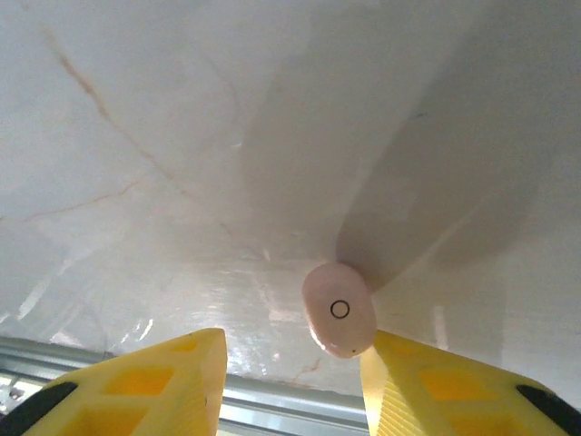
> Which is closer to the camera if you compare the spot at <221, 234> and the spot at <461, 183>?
spot at <461, 183>
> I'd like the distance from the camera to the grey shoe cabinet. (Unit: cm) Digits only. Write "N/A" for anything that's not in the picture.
N/A
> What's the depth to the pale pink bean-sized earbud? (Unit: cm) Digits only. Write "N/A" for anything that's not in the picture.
7.9
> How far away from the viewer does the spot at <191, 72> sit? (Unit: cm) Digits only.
6.4
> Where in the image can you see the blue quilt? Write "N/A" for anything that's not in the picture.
N/A
